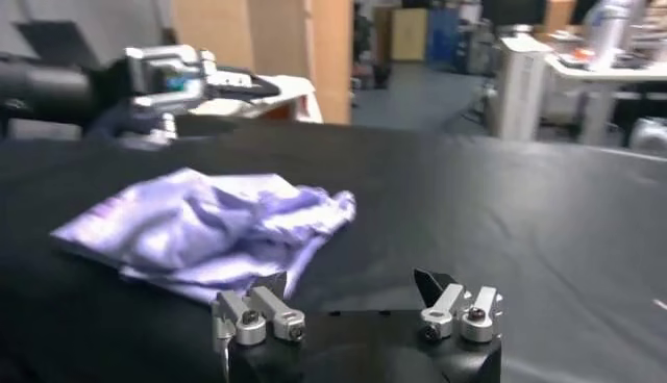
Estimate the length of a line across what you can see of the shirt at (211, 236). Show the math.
Real span ≈ 29.0 cm
Endpoints: (61, 226), (322, 245)
Span in the image = sqrt((322 - 61)^2 + (245 - 226)^2) = 262 px
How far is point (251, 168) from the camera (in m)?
0.580
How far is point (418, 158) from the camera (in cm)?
57.9
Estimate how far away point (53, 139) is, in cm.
79.5
